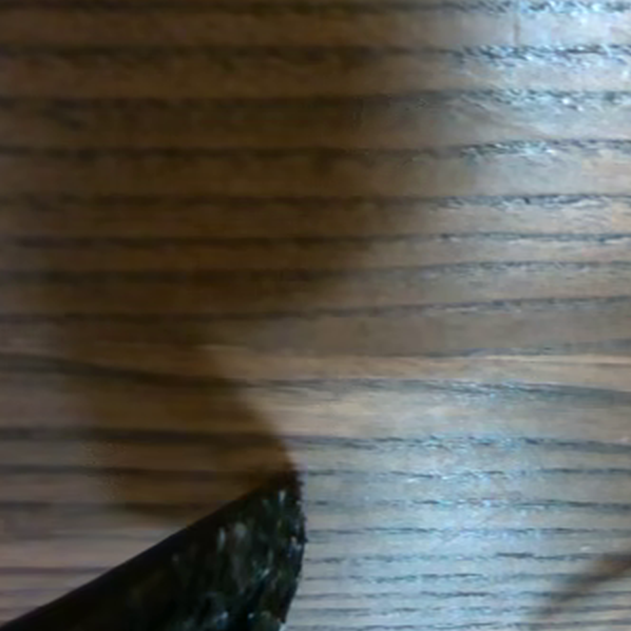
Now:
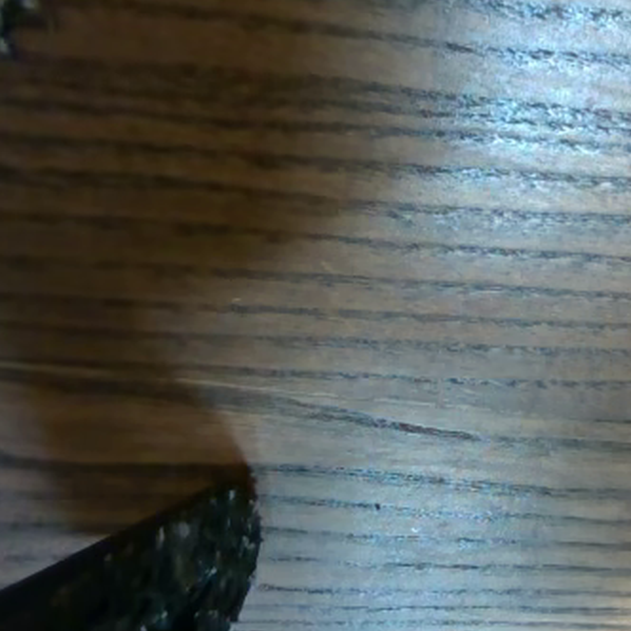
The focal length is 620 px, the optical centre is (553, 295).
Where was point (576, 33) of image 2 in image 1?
out of view
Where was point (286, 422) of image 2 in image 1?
out of view
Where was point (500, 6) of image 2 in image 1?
out of view
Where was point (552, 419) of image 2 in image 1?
[331, 357]
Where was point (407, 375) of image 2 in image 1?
[127, 313]
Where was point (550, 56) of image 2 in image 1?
out of view
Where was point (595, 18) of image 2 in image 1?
out of view
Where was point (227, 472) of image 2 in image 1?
on the gripper
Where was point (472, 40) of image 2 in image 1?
out of view
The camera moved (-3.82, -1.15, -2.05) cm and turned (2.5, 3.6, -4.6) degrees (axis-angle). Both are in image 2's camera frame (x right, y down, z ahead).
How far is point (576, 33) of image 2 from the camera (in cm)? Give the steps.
Match in image 1: out of view, so can't triangulate
Estimated depth ≈ 8.8 cm
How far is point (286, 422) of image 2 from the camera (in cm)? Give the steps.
Match in image 1: out of view, so can't triangulate
Estimated depth ≈ 9.4 cm
